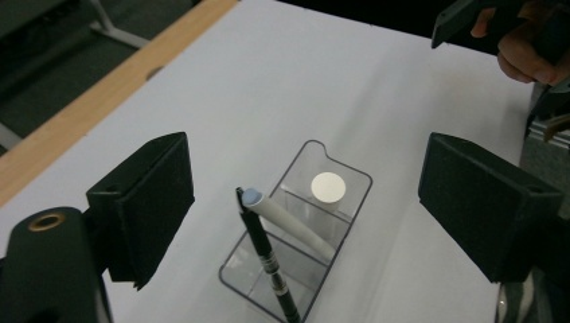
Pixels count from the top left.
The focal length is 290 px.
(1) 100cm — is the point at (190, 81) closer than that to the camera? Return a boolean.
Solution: True
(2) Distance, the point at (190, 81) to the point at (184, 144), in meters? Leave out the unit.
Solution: 0.385
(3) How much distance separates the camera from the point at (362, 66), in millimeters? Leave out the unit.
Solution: 440
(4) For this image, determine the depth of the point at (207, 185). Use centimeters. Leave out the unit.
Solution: 34.1
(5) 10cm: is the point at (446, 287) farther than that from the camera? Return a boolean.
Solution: True
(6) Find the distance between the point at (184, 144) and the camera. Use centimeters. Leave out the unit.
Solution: 9.2
